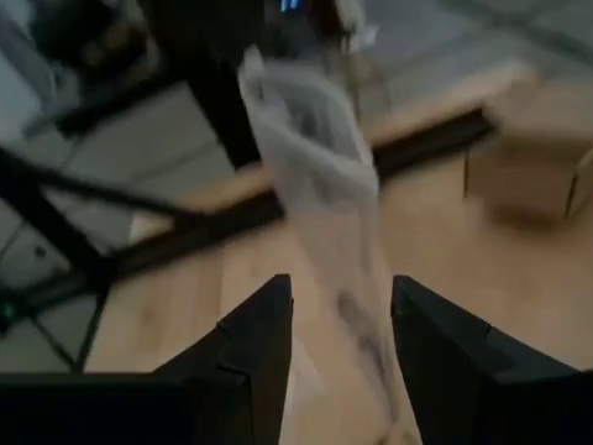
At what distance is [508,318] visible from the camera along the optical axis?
14.38 inches

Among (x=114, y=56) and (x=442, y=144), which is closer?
(x=114, y=56)

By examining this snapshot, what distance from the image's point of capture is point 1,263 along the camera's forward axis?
2.373m

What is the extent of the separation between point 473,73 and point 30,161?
218.2 cm

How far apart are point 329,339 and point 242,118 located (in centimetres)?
61.0

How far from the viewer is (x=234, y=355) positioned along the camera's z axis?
63 mm

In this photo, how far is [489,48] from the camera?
225.2 cm

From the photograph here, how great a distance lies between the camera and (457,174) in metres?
0.529

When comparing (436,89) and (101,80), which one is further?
(436,89)

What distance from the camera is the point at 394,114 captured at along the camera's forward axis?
69.6cm

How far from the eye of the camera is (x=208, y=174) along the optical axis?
2.331m

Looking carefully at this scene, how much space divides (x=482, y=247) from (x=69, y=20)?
16.20 inches

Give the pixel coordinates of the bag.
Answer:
[319,162]

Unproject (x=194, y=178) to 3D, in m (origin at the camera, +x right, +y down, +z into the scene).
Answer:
(-0.600, -0.258, 2.371)

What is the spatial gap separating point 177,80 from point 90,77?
64.5cm

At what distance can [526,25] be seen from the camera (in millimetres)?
2299

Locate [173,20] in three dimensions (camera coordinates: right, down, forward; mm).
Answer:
(-64, -106, 209)

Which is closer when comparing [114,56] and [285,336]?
[285,336]
